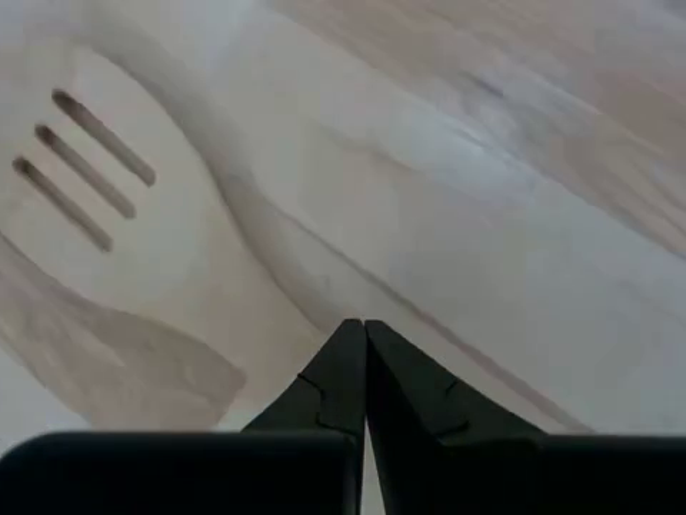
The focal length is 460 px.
**Question:** i need the depth for the flat wooden slotted turner at column 92, row 186
Use a full sentence.
**Answer:** The flat wooden slotted turner at column 92, row 186 lies at roughly 13.5 centimeters from the camera.

**Question:** Please tell me the depth of the surface at column 516, row 66 as seen from the camera. Use a full sentence.
**Answer:** The camera is separated from the surface at column 516, row 66 by 11.3 centimeters.

**Question:** Estimate the distance from the camera to the surface at column 79, row 202. Use a full sentence.
**Answer:** Looking through the camera, the surface at column 79, row 202 is about 13.6 centimeters away.

**Question:** Of the surface at column 127, row 405 and the surface at column 463, row 165, which one is farther from the camera? Use a full sentence.
**Answer:** Depth comparison of the surface at column 463, row 165 and the surface at column 127, row 405: the farther is the surface at column 127, row 405.

**Question:** What's the straight distance from the flat wooden slotted turner at column 92, row 186 over to the surface at column 516, row 66? Use a full sentence.
**Answer:** As the crow flies, the flat wooden slotted turner at column 92, row 186 to the surface at column 516, row 66 is 12.1 centimeters.

**Question:** What's the as-the-crow-flies distance from the surface at column 170, row 166 to the surface at column 463, row 165? Use a full sentence.
**Answer:** Taking depth into account, the surface at column 170, row 166 and the surface at column 463, row 165 are 8.0 centimeters apart.

**Question:** How much is the distance from the surface at column 79, row 202 to the surface at column 127, row 405? Use a full sentence.
**Answer:** The 3D distance between the surface at column 79, row 202 and the surface at column 127, row 405 comes to 6.3 centimeters.

**Question:** please estimate depth for the surface at column 202, row 221
Use a full sentence.
**Answer:** The camera sees the surface at column 202, row 221 at a depth of 12.9 centimeters.

